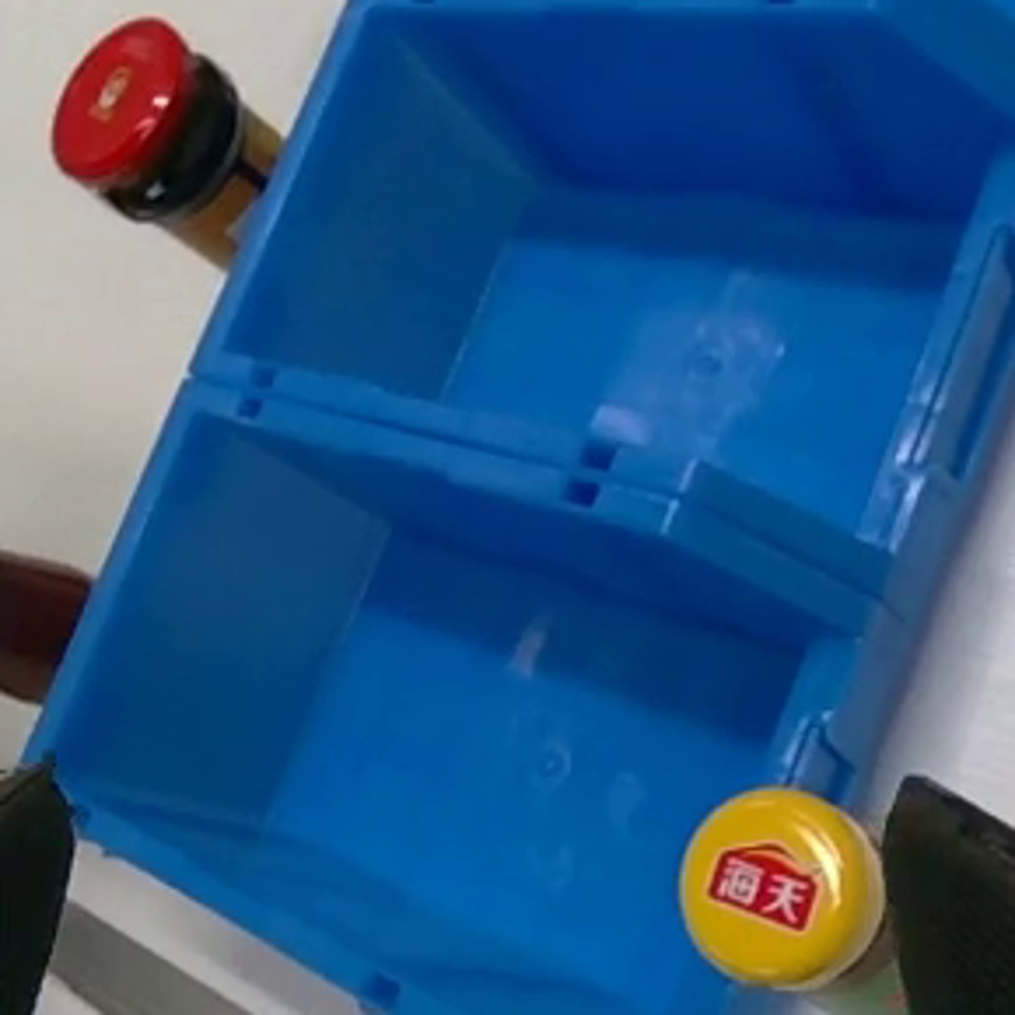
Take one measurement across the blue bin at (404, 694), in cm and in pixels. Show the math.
Physical size ≈ 14.8 cm
Edges: (350, 993), (556, 476)
Size in the image = √((556 - 350)² + (993 - 476)²) = 557 px
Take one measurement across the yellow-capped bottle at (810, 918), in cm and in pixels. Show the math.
Physical size ≈ 3.0 cm
Edges: (779, 990), (853, 823)
Size in the image = √((853 - 779)² + (990 - 823)²) = 183 px
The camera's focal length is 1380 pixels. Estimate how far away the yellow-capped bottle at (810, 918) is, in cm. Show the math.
Distance = focal length · physical size / size in the image = 1380 · 3.0 / 183 = 22.6 cm
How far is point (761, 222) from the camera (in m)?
0.494
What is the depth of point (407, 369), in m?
0.533
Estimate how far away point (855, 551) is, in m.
0.372
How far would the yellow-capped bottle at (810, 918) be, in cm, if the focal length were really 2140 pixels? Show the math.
Distance = focal length · physical size / size in the image = 2140 · 3.0 / 183 = 35.1 cm
